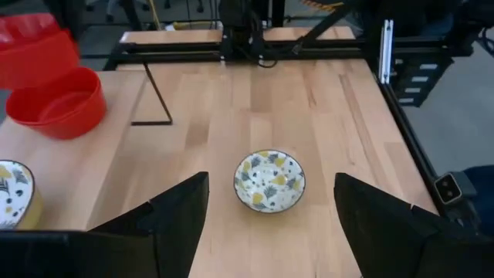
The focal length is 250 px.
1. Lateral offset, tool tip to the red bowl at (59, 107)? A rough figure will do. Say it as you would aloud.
three hundred nine millimetres to the left
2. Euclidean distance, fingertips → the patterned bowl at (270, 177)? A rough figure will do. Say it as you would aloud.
three hundred sixty-eight millimetres
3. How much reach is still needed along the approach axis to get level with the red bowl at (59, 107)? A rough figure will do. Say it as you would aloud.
two hundred eighty-four millimetres
